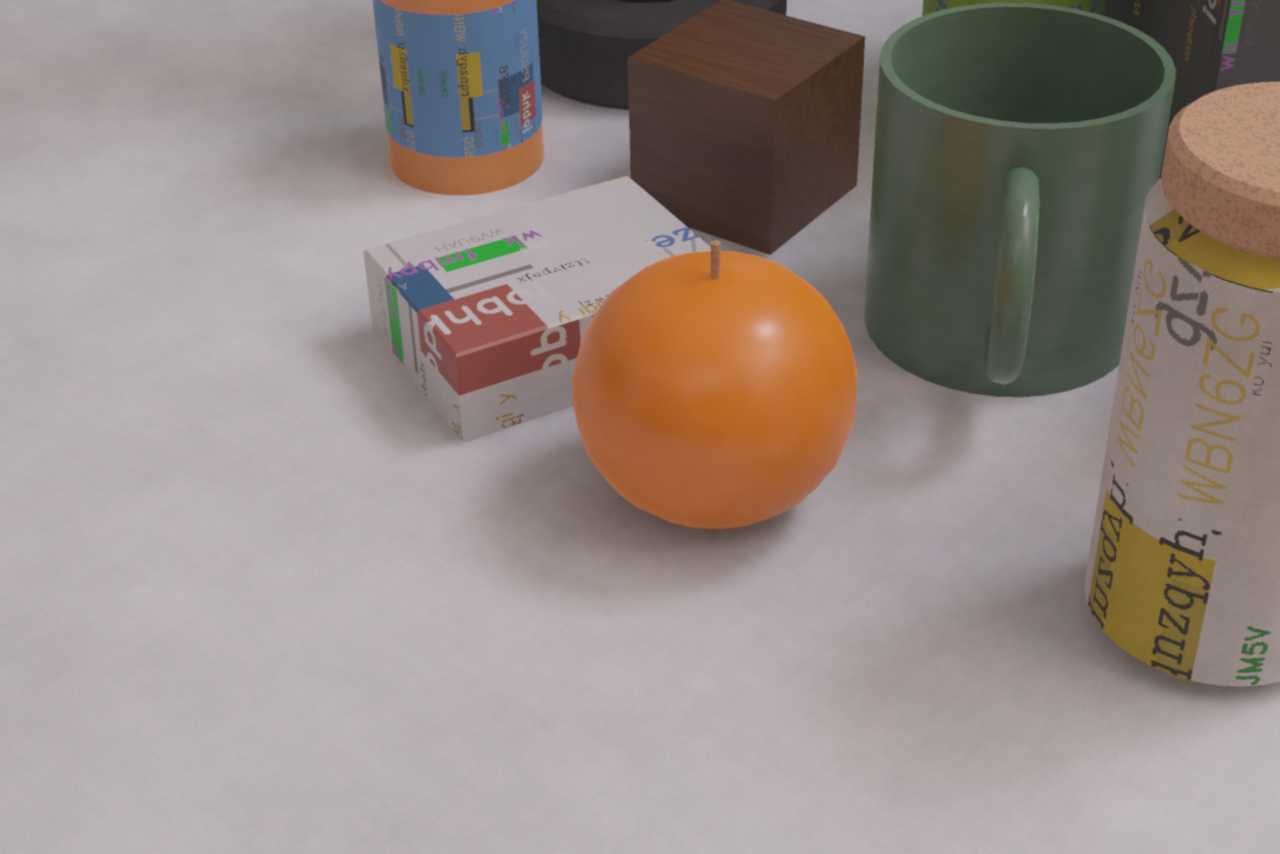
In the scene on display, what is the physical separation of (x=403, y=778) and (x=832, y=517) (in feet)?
0.466

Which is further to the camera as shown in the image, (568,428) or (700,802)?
(568,428)

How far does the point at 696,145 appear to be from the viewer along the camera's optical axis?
615mm

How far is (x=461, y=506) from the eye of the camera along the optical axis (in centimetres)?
51.6

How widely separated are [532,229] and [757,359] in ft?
0.446

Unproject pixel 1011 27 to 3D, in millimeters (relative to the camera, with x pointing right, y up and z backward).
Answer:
(112, 121, -569)

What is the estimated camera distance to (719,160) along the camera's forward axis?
24.12 inches

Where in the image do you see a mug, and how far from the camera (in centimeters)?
(1017,183), 49.8 centimeters

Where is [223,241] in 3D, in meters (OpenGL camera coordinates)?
(-0.140, 0.063, -0.634)

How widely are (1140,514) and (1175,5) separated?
0.255m

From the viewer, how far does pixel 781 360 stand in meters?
0.465

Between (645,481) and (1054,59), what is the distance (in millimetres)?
201

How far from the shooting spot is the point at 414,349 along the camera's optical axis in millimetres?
553

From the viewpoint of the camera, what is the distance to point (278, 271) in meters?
0.618

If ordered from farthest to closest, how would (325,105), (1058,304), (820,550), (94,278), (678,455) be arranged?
(325,105) → (94,278) → (1058,304) → (820,550) → (678,455)

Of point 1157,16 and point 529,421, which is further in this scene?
point 1157,16

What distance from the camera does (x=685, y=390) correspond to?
1.515 ft

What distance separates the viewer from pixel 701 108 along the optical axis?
1.988 feet
